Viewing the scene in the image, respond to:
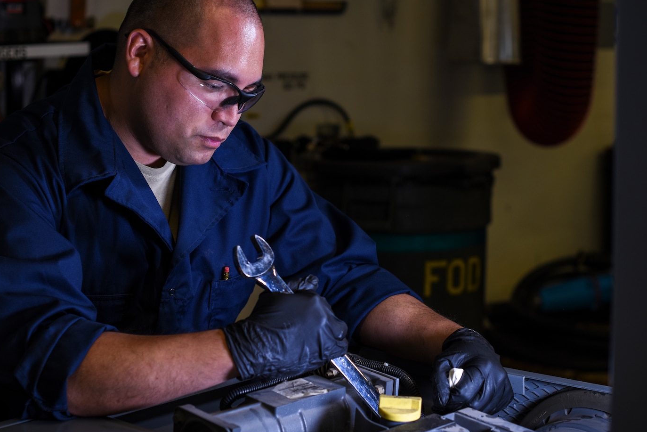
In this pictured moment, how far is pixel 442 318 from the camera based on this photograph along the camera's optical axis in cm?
137

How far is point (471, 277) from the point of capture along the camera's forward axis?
2.92m

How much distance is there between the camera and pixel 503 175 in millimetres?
4033

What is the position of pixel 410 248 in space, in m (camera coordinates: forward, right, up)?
(2.79, 0.29, -0.11)

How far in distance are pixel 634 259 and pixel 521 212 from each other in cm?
373

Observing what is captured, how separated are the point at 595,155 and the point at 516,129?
0.76 meters

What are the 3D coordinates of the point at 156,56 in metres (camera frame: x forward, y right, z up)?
(1.30, -0.26, 0.24)

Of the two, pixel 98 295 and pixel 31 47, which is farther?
pixel 31 47

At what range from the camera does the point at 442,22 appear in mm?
3681

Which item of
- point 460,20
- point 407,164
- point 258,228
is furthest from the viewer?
point 460,20

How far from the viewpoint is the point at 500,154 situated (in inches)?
159

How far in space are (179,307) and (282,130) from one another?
6.54 feet

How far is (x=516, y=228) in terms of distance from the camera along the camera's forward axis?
415cm

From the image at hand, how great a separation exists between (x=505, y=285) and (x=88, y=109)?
3.18 metres

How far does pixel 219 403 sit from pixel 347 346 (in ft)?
0.60

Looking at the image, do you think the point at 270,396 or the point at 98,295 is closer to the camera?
the point at 270,396

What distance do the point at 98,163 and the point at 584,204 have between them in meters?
3.63

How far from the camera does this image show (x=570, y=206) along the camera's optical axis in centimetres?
436

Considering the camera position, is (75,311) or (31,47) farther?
(31,47)

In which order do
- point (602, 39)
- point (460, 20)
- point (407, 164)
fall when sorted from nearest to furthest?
point (407, 164), point (460, 20), point (602, 39)

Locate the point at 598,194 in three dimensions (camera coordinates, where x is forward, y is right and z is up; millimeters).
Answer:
(4500, 1469, 116)

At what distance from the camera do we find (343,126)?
11.5 feet

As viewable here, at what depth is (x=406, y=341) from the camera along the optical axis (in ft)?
4.44
